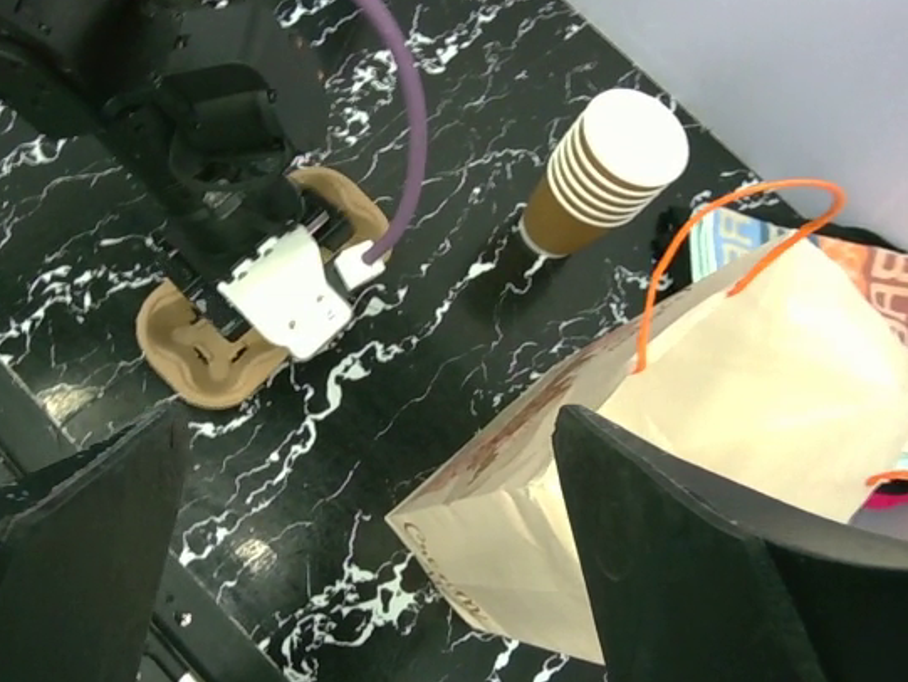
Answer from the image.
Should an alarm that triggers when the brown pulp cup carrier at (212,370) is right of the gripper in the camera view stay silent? yes
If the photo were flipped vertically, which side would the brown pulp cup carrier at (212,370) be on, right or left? left
